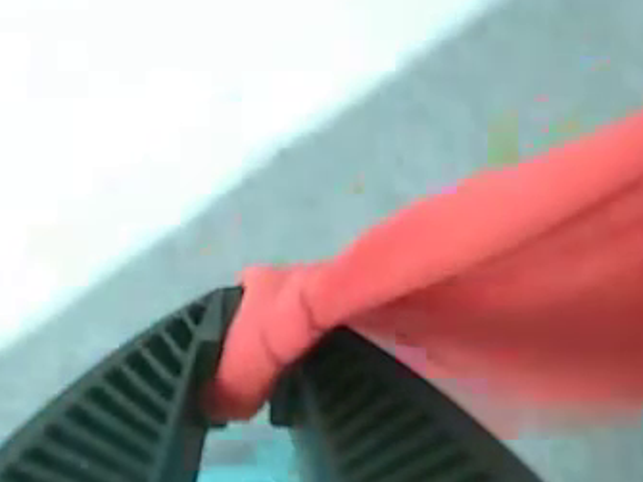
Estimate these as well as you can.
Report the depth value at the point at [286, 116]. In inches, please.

The camera is 21.2in from the point at [286, 116].

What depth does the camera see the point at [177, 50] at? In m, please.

Its depth is about 0.479m.

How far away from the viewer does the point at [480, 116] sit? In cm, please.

47.2cm.

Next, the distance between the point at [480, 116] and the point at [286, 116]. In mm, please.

The distance is about 128mm.

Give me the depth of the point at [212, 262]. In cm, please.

I'd estimate 53.3cm.

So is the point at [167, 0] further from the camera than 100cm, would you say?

No

